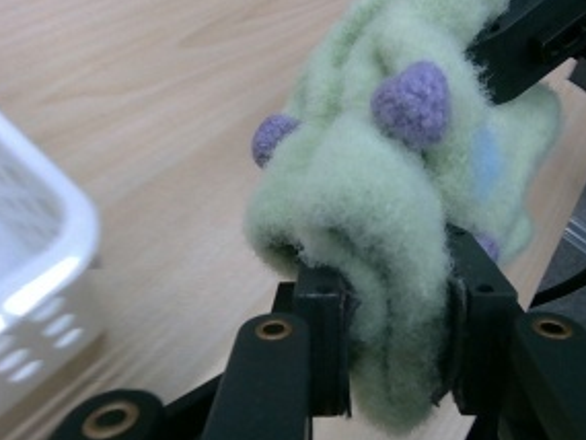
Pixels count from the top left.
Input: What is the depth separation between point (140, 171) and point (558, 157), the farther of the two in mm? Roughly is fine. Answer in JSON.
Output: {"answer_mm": 64}
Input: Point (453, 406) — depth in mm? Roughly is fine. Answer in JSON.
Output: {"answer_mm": 192}
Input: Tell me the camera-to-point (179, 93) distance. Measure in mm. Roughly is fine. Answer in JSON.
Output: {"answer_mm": 262}
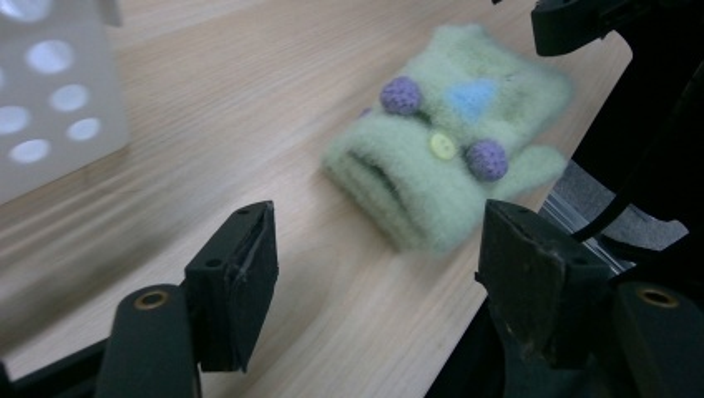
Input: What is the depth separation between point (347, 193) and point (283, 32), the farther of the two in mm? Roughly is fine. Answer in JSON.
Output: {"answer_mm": 32}
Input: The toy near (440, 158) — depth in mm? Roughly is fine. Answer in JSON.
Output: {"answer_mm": 140}
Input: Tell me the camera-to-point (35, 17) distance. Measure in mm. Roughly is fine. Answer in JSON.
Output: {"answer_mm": 77}
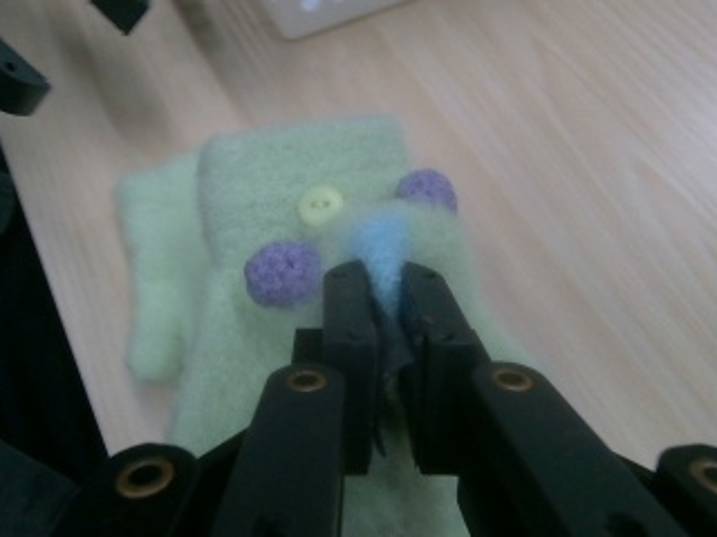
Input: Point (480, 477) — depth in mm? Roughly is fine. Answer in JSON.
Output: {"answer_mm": 67}
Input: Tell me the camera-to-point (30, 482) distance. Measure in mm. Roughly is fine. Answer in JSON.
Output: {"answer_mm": 230}
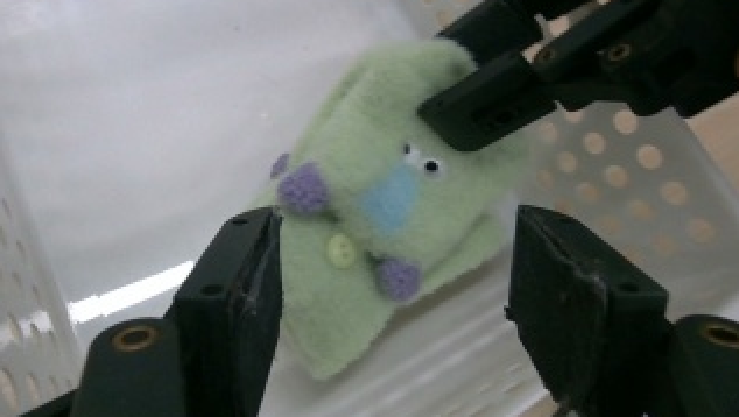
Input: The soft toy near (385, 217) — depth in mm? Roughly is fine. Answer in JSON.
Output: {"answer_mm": 166}
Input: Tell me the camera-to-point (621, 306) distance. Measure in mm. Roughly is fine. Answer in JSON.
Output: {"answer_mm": 69}
